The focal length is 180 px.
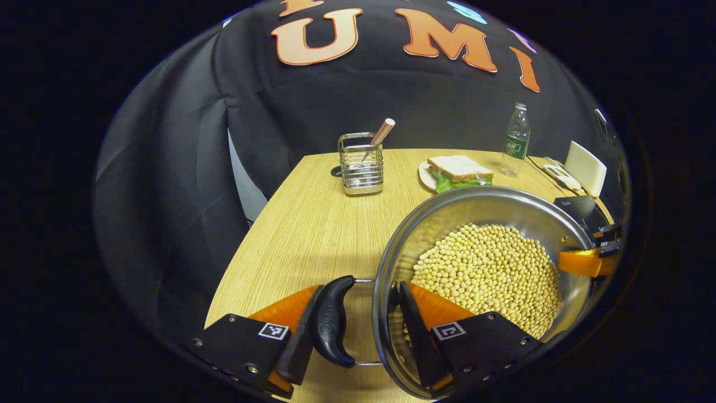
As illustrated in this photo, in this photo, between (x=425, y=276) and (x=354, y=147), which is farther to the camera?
(x=354, y=147)

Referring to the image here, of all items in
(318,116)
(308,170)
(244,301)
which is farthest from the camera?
(318,116)

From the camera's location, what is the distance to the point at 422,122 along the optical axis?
51.7cm

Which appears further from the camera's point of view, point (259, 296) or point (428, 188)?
point (428, 188)

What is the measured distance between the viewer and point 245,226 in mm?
511

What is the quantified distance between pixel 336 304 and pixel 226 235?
52.5 centimetres

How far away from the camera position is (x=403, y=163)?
42.1 cm

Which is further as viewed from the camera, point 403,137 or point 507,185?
point 403,137

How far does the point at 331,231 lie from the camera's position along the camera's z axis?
23.8 centimetres

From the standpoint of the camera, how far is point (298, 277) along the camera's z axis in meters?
0.176

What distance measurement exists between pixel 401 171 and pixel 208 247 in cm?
59.3

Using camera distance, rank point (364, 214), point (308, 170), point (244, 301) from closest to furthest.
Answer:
1. point (244, 301)
2. point (364, 214)
3. point (308, 170)

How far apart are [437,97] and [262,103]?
1.958ft

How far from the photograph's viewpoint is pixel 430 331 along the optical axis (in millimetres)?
63

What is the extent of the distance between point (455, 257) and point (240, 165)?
611 mm

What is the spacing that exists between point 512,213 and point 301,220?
30.1cm

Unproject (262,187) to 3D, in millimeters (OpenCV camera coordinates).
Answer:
(-340, -67, 565)

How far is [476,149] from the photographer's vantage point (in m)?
0.553

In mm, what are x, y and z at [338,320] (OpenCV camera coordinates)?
(-13, 83, 90)

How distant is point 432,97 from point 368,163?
421 mm

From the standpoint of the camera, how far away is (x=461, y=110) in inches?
18.17

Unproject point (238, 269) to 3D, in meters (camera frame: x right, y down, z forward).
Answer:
(-0.154, 0.095, 0.177)

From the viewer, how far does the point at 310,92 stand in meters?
0.460
